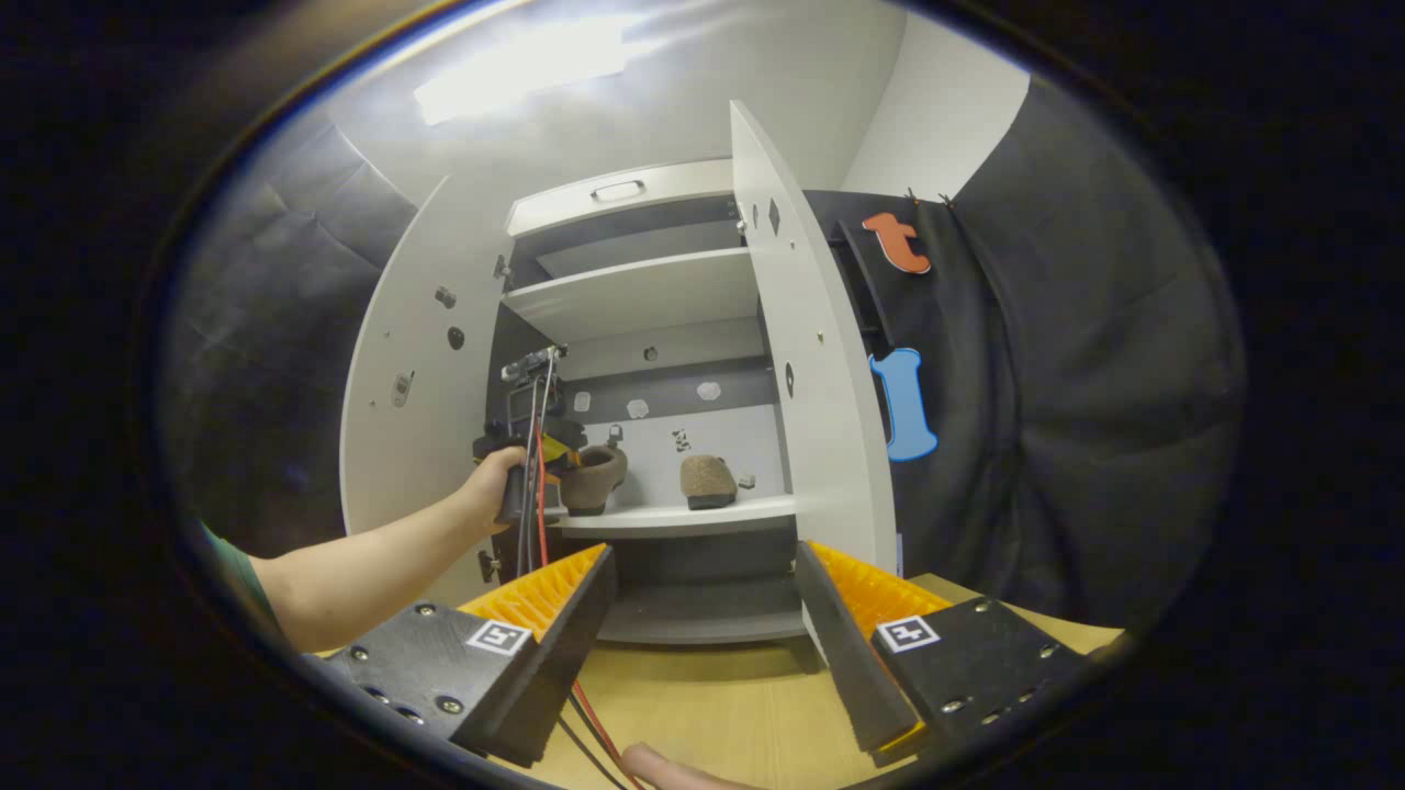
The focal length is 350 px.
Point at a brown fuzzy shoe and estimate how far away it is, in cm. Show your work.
Pixel: (705, 475)
Edges: (681, 482), (734, 482)
Size in pixels = 734 - 681 = 53 px
True size ≈ 7.7 cm
Depth = focal length · true size / size in pixels = 350 · 7.7 / 53 = 50.8 cm
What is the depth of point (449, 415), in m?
0.411
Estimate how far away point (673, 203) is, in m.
0.574
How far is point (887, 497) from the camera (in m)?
0.172
